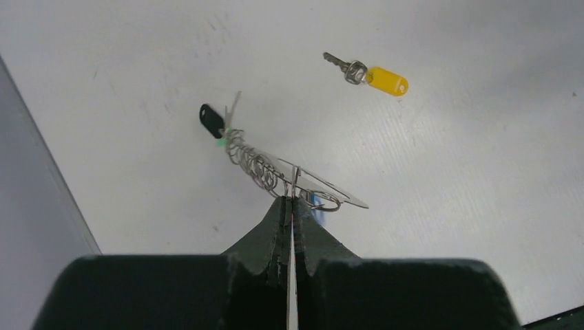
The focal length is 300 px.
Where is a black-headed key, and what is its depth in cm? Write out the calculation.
Position in the image: (211, 119)
Edge pixels: (200, 109), (222, 131)
Apparent size = sqrt((222 - 200)**2 + (131 - 109)**2) = 31 px
Real size ~ 3.9 cm
Distance from the camera = focal length * real size / apparent size = 300 * 3.9 / 31 = 37.7 cm
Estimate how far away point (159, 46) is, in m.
0.365
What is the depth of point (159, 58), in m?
0.367
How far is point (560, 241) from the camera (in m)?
0.339
